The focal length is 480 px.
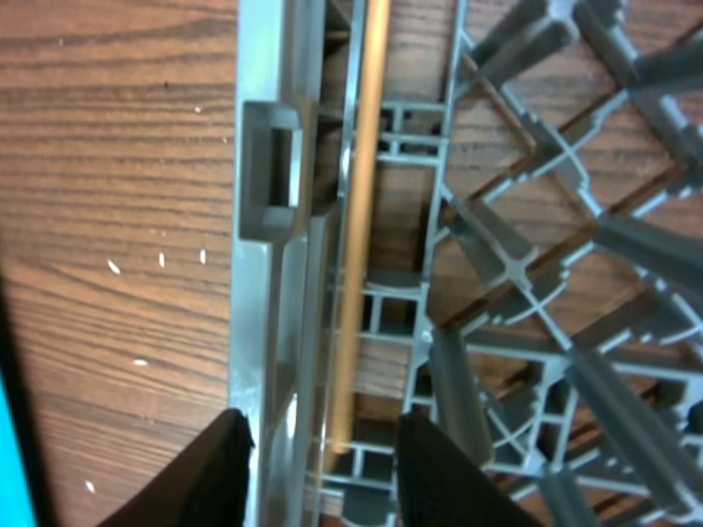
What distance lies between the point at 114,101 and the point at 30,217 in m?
0.07

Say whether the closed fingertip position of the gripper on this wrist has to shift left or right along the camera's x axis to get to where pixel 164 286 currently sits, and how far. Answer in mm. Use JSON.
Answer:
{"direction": "left", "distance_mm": 81}

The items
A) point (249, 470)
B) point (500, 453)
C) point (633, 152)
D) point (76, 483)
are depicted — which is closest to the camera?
point (249, 470)

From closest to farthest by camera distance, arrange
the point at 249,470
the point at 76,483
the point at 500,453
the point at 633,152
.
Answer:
the point at 249,470 → the point at 633,152 → the point at 500,453 → the point at 76,483

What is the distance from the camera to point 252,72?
9.2cm

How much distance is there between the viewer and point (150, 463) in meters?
0.24

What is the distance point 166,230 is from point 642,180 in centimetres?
19.6

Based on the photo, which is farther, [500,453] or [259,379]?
[500,453]

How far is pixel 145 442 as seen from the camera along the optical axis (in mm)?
241

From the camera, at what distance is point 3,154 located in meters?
0.21

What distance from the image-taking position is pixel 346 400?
0.20 m

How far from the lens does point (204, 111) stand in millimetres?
196

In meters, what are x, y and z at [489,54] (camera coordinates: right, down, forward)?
(0.045, -0.068, 0.156)

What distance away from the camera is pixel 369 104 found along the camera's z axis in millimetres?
169

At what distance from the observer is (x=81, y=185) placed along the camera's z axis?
210mm

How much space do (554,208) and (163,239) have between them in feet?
0.55

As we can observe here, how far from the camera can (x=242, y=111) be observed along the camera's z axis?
94 mm

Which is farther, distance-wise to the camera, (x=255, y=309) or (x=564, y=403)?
(x=564, y=403)

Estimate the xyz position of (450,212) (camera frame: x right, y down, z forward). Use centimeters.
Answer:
(3.7, -1.9, 18.3)

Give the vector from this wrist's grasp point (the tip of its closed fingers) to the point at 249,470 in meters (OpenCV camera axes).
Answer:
(-0.016, 0.010, 0.006)

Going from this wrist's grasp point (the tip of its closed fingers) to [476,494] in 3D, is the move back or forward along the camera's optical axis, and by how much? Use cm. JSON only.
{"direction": "back", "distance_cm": 3.3}

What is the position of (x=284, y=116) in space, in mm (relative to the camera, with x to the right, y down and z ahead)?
(-16, -34, 109)

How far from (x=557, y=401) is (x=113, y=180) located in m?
0.21

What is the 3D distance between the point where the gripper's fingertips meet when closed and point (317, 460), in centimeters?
11.4

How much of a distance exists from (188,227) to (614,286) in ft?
0.59
